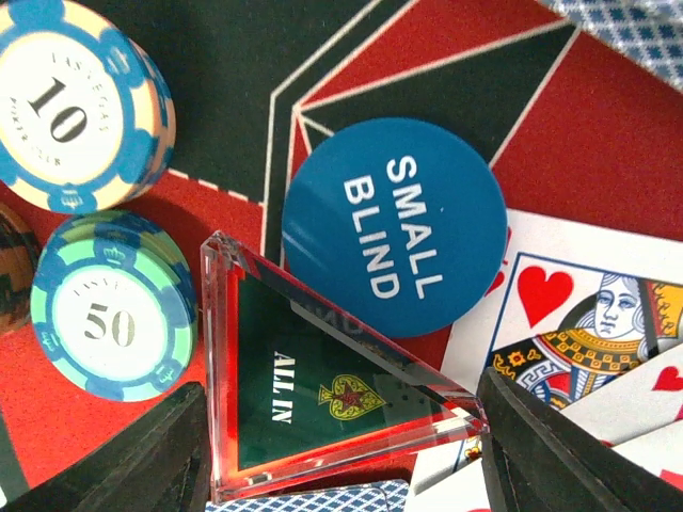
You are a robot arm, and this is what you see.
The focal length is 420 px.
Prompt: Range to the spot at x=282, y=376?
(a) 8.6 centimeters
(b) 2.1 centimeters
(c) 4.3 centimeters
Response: (a)

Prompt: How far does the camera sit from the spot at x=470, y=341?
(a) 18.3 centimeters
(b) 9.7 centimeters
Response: (b)

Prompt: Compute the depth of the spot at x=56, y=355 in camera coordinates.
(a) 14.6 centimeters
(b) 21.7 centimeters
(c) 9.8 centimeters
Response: (c)

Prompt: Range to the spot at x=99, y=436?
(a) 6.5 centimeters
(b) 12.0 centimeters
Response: (b)

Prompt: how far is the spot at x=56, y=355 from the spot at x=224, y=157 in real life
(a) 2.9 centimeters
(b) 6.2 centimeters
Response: (b)

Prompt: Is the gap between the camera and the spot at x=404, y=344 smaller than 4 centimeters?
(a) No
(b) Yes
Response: (a)

